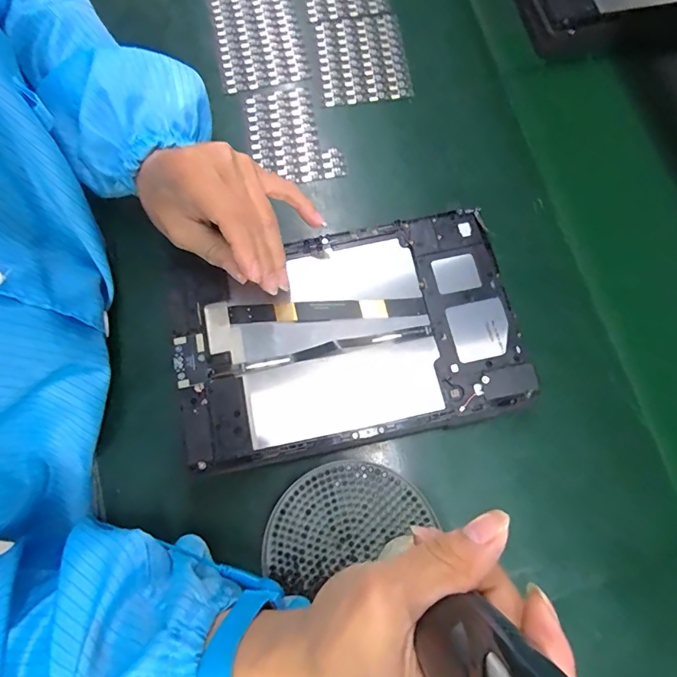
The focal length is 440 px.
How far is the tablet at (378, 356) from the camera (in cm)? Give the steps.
Edge pixels: (176, 377), (511, 306)
Physical span ≈ 24.2 cm
Span in the image = √((511 - 176)² + (377 - 306)²) = 342 px
Depth = focal length · physical span / span in the image = 440 · 24.2 / 342 = 31.1 cm
